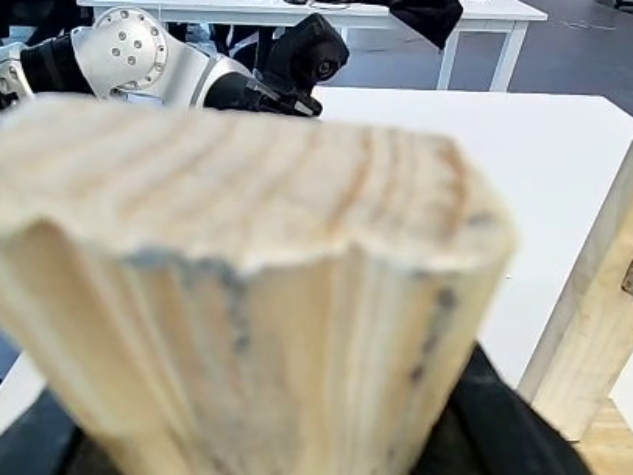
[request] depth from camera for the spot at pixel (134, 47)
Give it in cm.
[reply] 36 centimeters
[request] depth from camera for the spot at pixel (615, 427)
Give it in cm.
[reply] 26 centimeters
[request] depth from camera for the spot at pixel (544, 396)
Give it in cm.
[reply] 24 centimeters
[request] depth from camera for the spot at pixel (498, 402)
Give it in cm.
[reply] 6 centimeters
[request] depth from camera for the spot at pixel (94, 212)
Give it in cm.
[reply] 5 centimeters
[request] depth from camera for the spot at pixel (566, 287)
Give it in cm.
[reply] 22 centimeters
